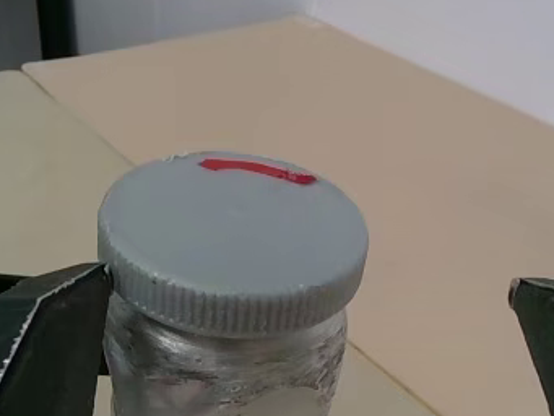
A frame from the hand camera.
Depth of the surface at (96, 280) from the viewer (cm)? I'd estimate 8.7 cm.
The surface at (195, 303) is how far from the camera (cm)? It's roughly 9.1 cm from the lens.
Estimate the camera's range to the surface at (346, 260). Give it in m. 0.105 m from the camera.
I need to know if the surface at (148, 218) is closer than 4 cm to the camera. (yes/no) no
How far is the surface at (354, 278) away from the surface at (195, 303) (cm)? Straight line: 2.8 cm.
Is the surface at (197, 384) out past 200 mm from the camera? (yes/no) no
